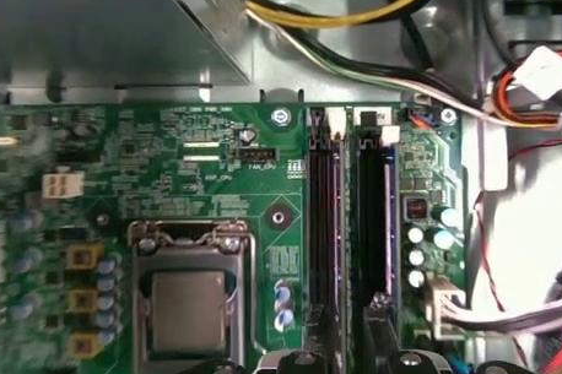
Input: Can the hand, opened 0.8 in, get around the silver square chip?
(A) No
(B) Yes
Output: (A)
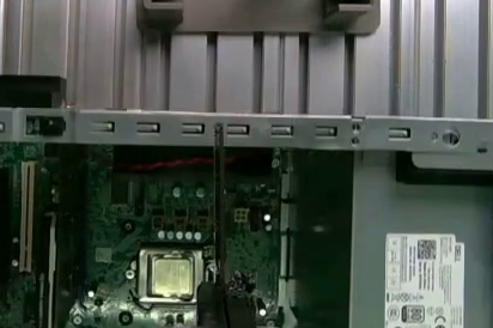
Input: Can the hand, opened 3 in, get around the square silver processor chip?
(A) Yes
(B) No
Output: (A)
